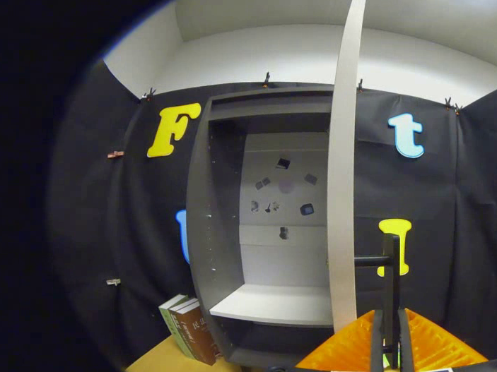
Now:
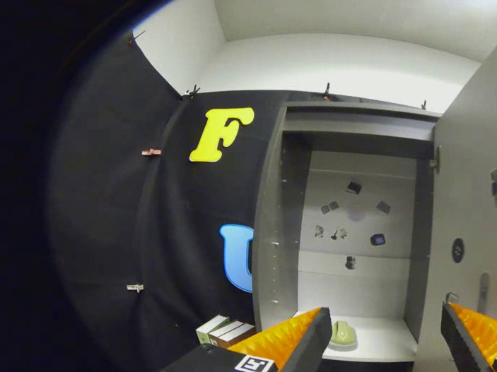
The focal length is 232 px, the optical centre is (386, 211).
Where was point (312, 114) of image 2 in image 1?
[236, 103]
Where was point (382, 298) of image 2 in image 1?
[315, 265]
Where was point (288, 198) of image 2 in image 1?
[221, 179]
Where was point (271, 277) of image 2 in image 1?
[207, 248]
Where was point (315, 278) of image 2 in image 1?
[255, 250]
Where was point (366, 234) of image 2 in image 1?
[296, 204]
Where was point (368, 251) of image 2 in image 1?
[299, 221]
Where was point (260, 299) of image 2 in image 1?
[196, 268]
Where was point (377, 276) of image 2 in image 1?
[308, 244]
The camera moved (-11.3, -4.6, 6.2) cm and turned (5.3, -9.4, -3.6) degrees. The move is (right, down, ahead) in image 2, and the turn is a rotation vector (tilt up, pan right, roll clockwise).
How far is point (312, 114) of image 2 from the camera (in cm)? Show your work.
Same point in image 1: (236, 103)
Lens distortion: too large to triangulate
Estimated depth ≈ 45.2 cm
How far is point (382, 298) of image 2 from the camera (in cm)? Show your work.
Same point in image 1: (315, 265)
Lens distortion: too large to triangulate
Estimated depth ≈ 67.0 cm
